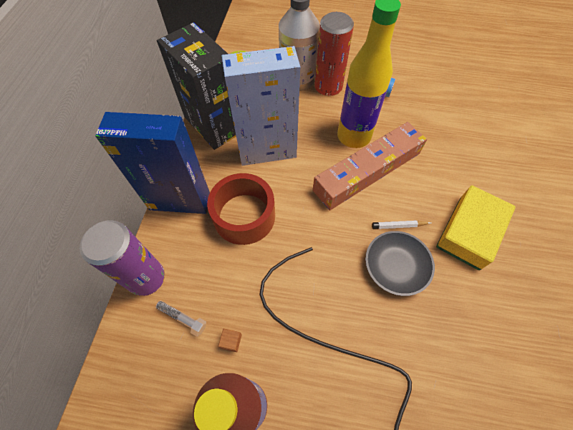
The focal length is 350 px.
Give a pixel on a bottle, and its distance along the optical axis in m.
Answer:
(369, 78), 0.477 m

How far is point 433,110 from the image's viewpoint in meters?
0.645

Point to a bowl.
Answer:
(400, 263)

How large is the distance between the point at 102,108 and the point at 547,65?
3.293 ft

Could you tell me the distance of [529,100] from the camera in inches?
25.78

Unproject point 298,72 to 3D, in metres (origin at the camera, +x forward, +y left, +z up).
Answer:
(0.438, -0.015, 0.177)

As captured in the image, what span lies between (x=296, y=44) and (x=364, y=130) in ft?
0.596

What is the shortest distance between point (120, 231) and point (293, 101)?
0.273 m

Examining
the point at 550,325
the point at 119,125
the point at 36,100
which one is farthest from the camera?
the point at 36,100

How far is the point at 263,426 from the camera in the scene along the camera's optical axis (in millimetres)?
417

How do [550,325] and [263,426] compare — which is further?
[550,325]

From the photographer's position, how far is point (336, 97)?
0.659m

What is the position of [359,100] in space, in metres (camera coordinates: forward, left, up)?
(0.512, -0.106, 0.165)

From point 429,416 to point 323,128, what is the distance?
0.455m

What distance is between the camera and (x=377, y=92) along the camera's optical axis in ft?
1.627

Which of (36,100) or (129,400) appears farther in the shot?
(36,100)

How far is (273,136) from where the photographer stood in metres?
0.536

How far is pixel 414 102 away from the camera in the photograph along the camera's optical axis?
0.653m

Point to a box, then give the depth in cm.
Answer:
(199, 82), 47.9 cm

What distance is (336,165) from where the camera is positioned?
53.9 centimetres
